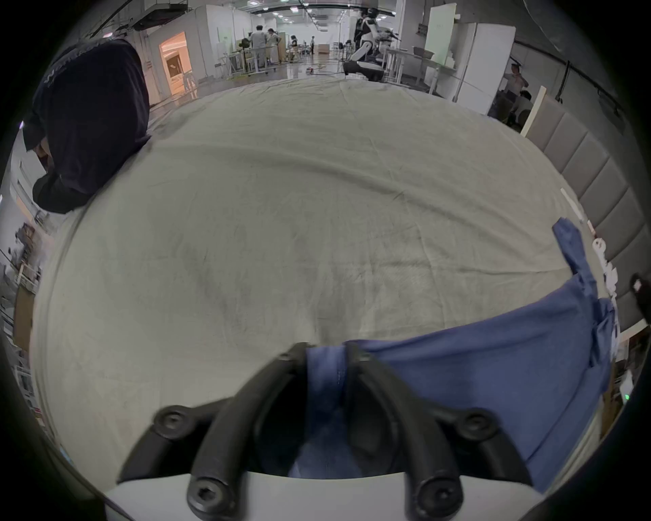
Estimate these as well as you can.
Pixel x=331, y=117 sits 26.2 centimetres from the camera.
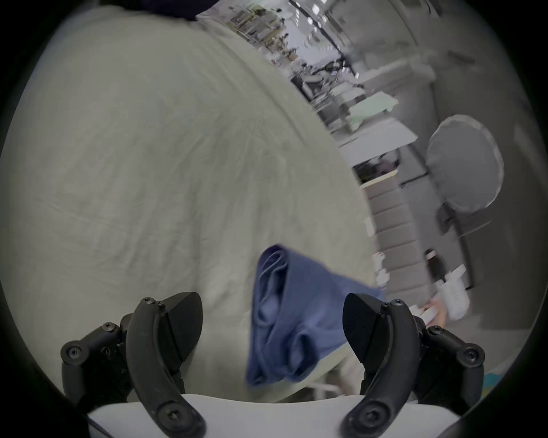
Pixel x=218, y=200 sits 13.9 centimetres from the camera.
